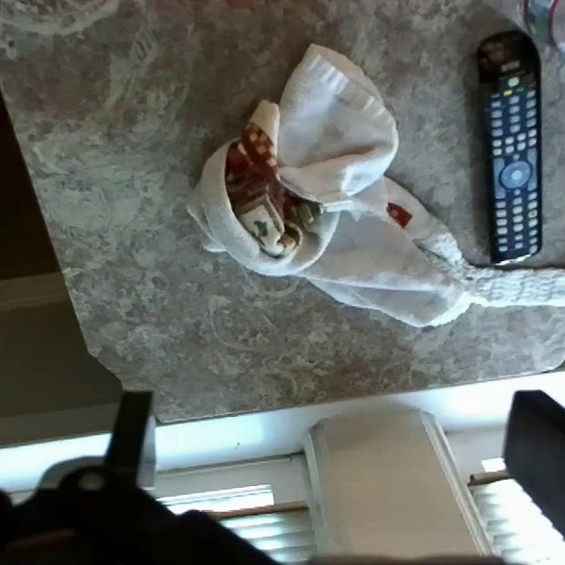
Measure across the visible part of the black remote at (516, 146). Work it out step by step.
Physical size ≈ 4.6 cm
Opposite edges: (487, 149), (540, 145)
Apparent size = √((540 - 487)² + (149 - 145)²) = 53 px
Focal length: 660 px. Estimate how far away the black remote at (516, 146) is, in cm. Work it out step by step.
Distance = focal length · physical size / apparent size = 660 · 4.6 / 53 = 57.3 cm
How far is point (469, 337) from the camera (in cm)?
73.0
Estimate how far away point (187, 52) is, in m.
0.539
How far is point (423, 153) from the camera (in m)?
0.598
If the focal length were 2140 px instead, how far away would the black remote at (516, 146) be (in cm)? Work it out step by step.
Distance = focal length · physical size / apparent size = 2140 · 4.6 / 53 = 185.7 cm
